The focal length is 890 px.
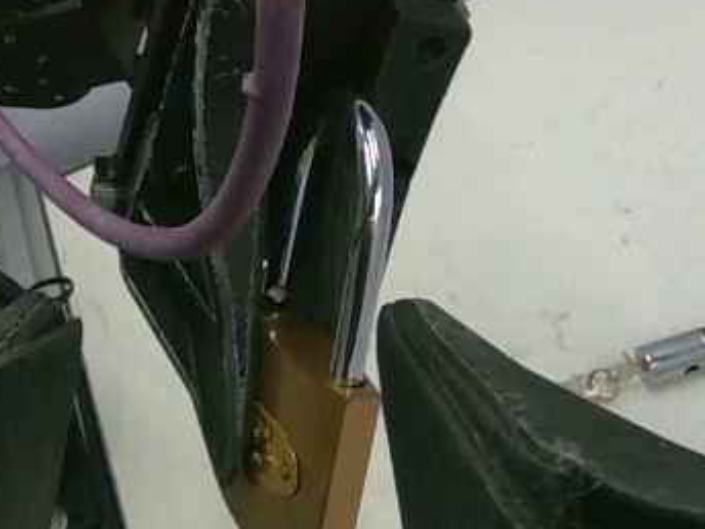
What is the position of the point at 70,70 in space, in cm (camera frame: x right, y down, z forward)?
(-10.3, -7.1, 31.1)

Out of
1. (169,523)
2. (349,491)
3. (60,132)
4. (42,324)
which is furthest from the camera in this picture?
(60,132)

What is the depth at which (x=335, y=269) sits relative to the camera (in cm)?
20.4

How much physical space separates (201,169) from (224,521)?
0.42m

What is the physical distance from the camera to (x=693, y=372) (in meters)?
0.60

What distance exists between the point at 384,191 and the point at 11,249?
64.2 cm

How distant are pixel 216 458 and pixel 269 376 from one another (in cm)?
2.8

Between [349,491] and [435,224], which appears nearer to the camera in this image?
[349,491]

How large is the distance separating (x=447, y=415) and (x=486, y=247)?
0.59 m

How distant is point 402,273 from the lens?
68.1 cm

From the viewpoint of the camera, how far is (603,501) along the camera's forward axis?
67 millimetres

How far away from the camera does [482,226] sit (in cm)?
69.5

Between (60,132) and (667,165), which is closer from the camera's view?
(667,165)

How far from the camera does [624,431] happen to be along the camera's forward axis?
0.312 feet

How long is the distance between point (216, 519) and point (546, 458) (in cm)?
53.6

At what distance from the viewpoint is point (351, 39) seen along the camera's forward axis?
0.721 ft

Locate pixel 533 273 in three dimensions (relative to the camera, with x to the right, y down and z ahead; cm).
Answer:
(12.8, 0.6, 66.3)

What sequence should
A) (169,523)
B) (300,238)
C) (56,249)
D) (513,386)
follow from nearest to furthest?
1. (513,386)
2. (300,238)
3. (169,523)
4. (56,249)

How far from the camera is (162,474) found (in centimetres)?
61.0

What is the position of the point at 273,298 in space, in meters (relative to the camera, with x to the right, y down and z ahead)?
(-0.020, 0.008, 0.219)

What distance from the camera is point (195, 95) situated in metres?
0.21

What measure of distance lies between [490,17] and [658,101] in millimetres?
181

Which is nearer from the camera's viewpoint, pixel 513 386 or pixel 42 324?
pixel 513 386
